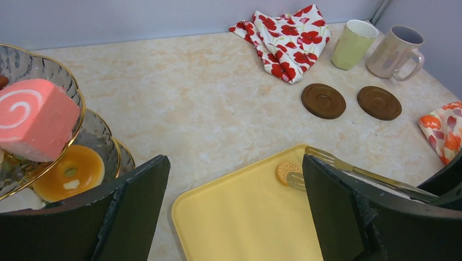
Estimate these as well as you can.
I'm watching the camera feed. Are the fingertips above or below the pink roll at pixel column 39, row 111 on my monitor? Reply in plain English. In the shot, the fingertips are below the pink roll at pixel column 39, row 111.
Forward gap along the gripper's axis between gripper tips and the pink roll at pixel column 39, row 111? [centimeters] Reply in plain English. Along the gripper's pointing direction, the pink roll at pixel column 39, row 111 lies ahead of the fingertips by 3.9 cm.
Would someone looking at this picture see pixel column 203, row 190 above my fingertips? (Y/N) N.
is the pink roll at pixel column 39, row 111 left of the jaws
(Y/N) Y
